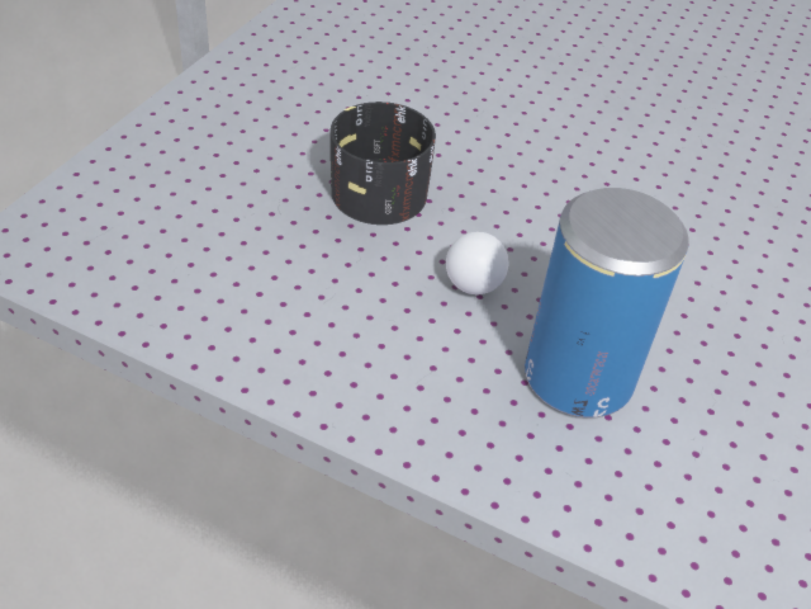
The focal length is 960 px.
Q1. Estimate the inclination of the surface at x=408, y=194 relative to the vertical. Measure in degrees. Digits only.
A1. 2

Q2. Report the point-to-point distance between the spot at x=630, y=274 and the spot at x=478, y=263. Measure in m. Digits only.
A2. 0.139

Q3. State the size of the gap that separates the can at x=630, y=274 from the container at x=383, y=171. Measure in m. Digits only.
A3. 0.136

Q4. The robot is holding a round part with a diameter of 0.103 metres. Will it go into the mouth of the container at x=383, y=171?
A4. no

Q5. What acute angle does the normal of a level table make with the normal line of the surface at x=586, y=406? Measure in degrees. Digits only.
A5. 90

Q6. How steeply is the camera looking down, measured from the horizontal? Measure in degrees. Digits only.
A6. 46

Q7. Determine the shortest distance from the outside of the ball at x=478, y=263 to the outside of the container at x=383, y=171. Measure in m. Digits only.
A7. 0.054

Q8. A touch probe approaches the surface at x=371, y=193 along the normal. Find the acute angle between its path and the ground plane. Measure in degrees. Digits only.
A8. 2

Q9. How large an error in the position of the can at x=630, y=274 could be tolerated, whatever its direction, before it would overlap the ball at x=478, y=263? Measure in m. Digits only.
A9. 0.043

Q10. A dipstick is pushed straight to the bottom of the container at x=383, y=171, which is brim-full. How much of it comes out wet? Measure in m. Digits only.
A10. 0.047

